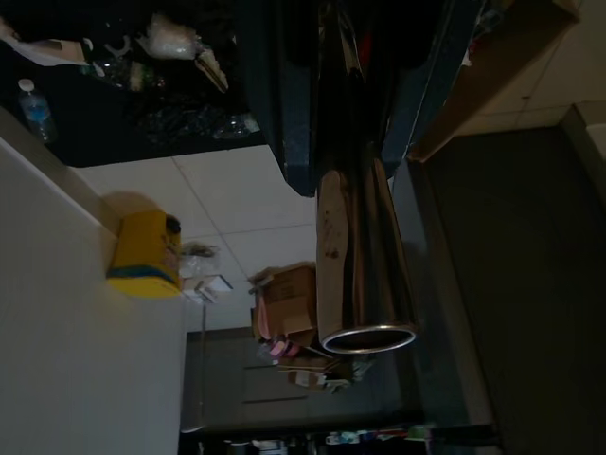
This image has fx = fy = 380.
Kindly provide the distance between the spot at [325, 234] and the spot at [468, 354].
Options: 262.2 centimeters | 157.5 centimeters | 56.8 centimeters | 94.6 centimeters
94.6 centimeters
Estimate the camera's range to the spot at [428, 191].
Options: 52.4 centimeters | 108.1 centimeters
108.1 centimeters
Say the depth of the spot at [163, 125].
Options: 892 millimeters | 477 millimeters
892 millimeters
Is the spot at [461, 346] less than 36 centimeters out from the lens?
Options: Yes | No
No
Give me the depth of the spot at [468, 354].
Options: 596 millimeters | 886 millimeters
886 millimeters
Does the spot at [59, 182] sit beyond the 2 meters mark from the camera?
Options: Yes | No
No
